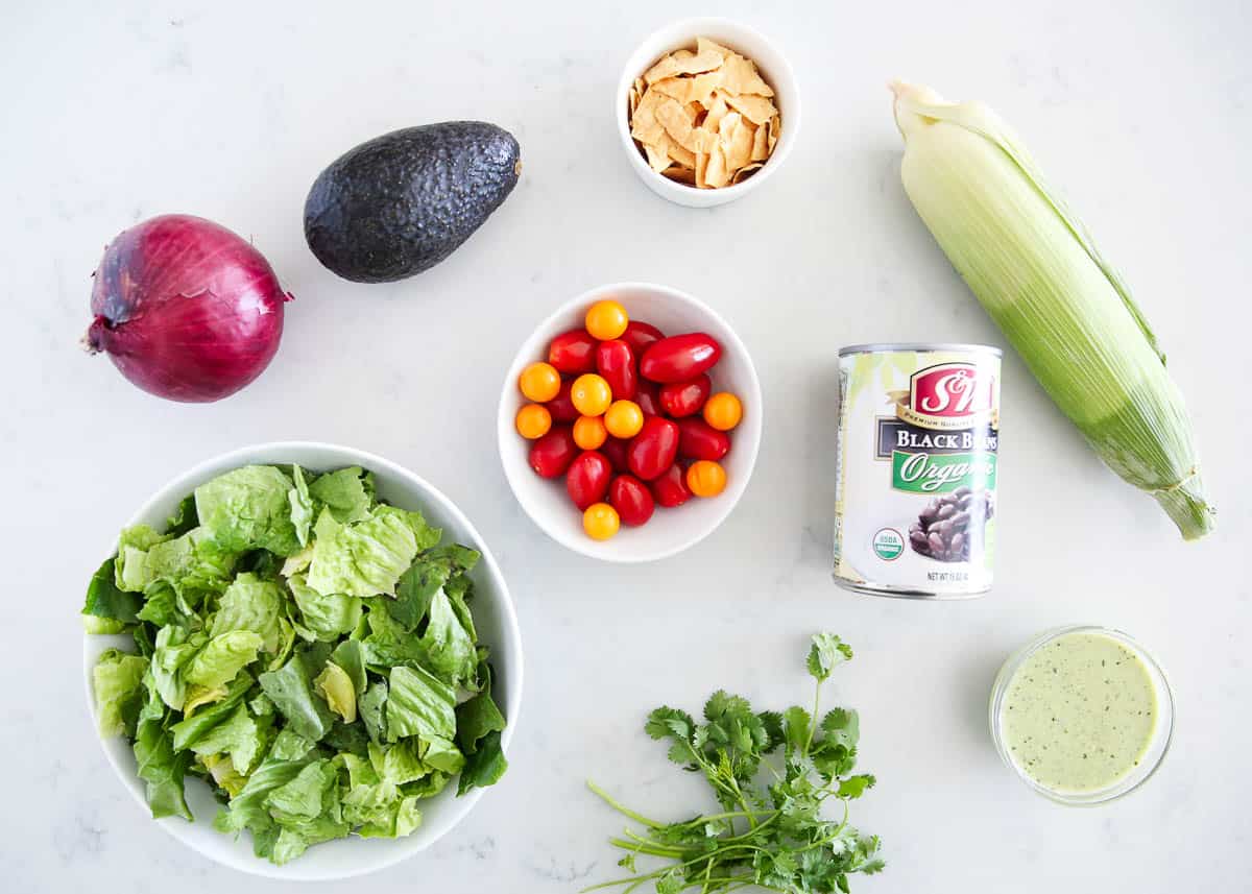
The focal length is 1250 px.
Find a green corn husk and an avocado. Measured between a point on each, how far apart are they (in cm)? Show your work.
Green corn husk: at (1050, 297), depth ≈ 59.4 cm
Avocado: at (409, 199), depth ≈ 56.0 cm
Gap across the image ≈ 30.1 cm
Depth gap = 59.4 - 56.0 = 3.4 cm
Straight-line distance = √(gap across the image² + depth gap²) = √(30.1² + 3.4²) = 30.3 cm
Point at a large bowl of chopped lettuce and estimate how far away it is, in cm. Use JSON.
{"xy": [301, 660], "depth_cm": 54.5}
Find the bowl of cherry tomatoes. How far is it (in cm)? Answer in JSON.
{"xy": [630, 424], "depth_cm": 57.7}
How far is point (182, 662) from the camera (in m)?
0.527
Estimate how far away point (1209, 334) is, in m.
0.636
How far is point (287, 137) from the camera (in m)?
0.618
